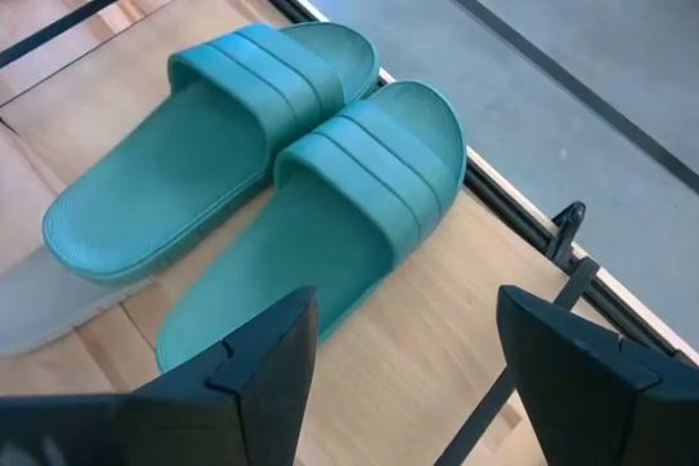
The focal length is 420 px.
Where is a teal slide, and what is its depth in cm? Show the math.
Position in the image: (370, 174)
Edges: (270, 200), (365, 296)
Apparent size = sqrt((365 - 270)^2 + (296 - 200)^2) = 135 px
Actual size ≈ 8.7 cm
Depth = focal length * actual size / apparent size = 420 * 8.7 / 135 = 27.1 cm
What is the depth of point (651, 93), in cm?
167.4
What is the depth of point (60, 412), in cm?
3.5
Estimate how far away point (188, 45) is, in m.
0.348
